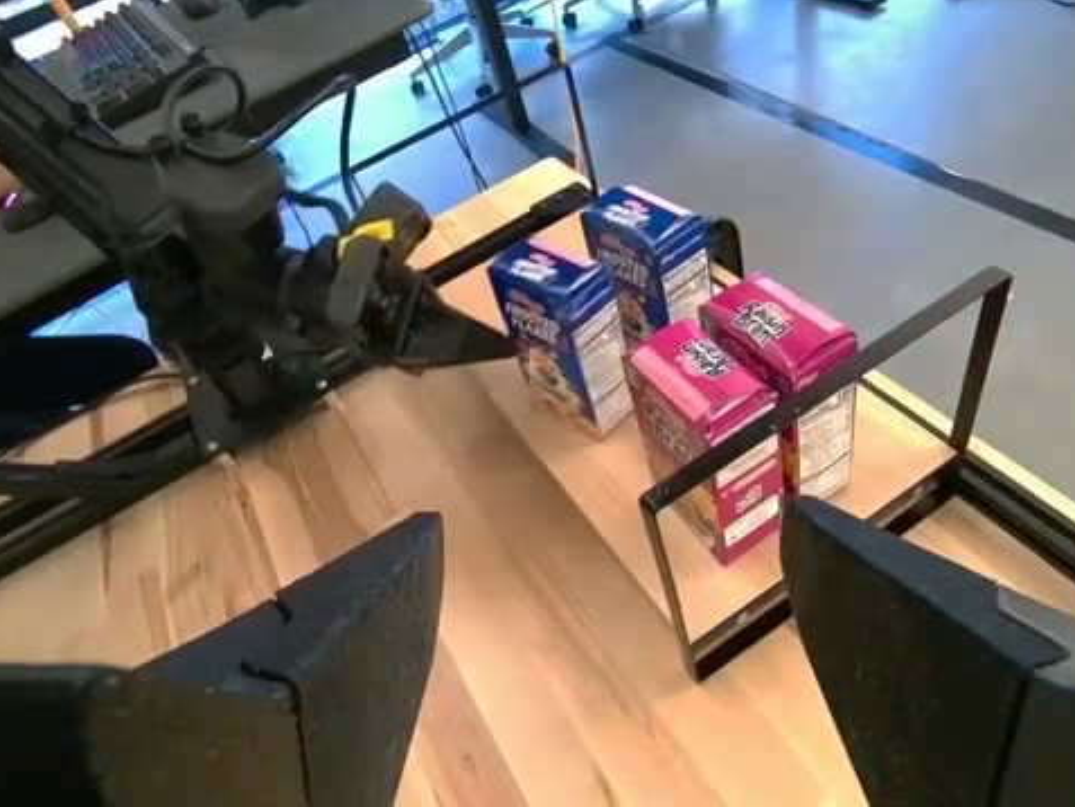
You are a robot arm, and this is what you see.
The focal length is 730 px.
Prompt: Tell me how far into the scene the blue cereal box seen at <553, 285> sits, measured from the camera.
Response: 42.1 cm

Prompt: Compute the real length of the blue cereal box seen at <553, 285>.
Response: 13.1 cm

